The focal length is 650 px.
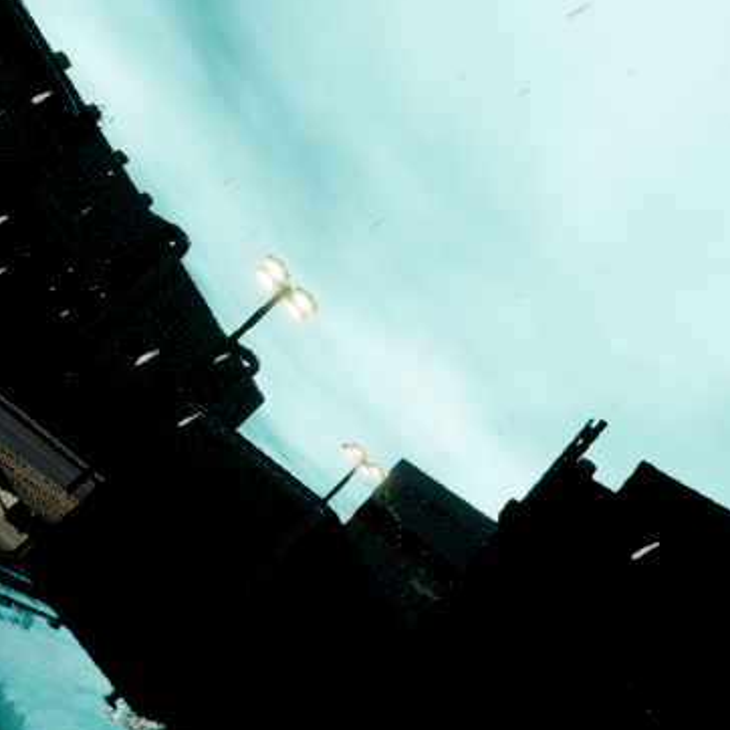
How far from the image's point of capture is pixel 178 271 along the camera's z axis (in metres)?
48.5

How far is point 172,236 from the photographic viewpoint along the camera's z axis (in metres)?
46.7

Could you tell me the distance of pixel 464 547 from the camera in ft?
85.3

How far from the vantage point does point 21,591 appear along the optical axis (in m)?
10.6
